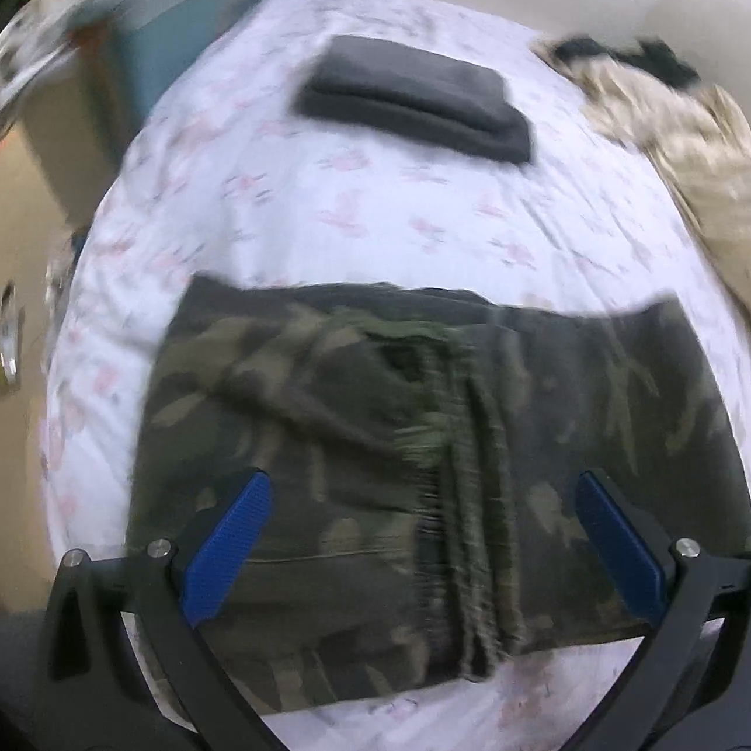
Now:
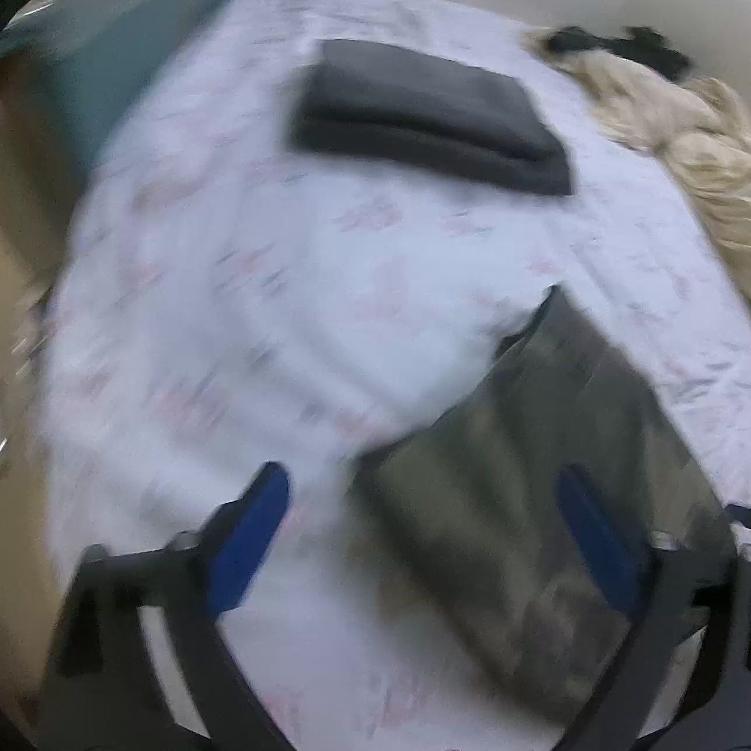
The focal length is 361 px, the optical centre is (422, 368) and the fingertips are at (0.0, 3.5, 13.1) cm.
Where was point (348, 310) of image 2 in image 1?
[311, 218]
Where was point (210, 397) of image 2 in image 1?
[197, 259]
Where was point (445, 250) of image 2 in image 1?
[401, 189]
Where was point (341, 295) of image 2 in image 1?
[308, 209]
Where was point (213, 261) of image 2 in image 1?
[222, 180]
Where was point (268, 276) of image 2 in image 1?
[259, 192]
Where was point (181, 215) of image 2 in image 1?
[205, 151]
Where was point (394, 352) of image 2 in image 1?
[339, 248]
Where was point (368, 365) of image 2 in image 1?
[317, 254]
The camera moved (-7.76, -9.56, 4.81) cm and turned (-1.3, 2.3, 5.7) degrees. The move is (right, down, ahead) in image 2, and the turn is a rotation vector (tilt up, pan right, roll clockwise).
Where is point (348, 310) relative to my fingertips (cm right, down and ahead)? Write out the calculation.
Same point in image 1: (311, 218)
Lens distortion: too large to triangulate
Depth: about 25.1 cm
Right of the camera: about -5.3 cm
Down from the camera: about -4.1 cm
Offset = (right, down, depth) - fingertips = (-5.3, -4.1, 25.1) - (0.0, 3.5, 13.1) = (-5.3, -7.6, 12.0) cm
Would the fingertips close on that exact spot? no
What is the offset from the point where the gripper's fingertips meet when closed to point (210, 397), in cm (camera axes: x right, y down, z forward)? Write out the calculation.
Same point in image 1: (197, 259)
Lens distortion: too large to triangulate
Depth: about 19.8 cm
Right of the camera: about -13.3 cm
Down from the camera: about 1.9 cm
Offset = (right, down, depth) - fingertips = (-13.3, 1.9, 19.8) - (0.0, 3.5, 13.1) = (-13.3, -1.6, 6.7) cm
Would the fingertips close on that exact spot? no
